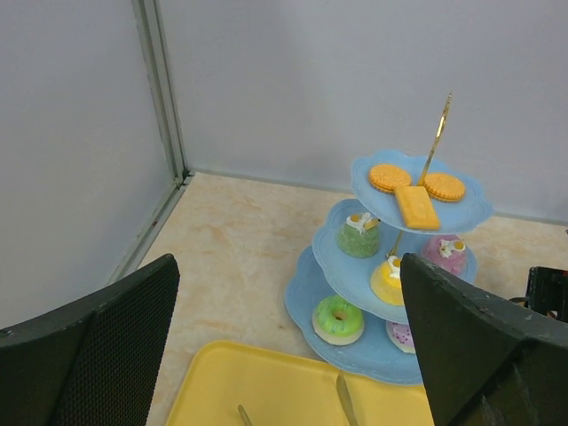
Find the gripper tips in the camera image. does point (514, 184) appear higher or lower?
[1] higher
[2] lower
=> 1
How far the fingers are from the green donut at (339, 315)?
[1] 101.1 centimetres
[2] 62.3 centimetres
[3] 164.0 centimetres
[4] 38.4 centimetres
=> 4
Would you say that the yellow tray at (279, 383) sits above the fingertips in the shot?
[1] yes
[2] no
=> 2
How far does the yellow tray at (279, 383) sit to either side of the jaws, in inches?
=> Left by 0.5 inches.
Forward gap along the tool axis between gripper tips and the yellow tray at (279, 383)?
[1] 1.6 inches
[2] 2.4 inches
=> 2
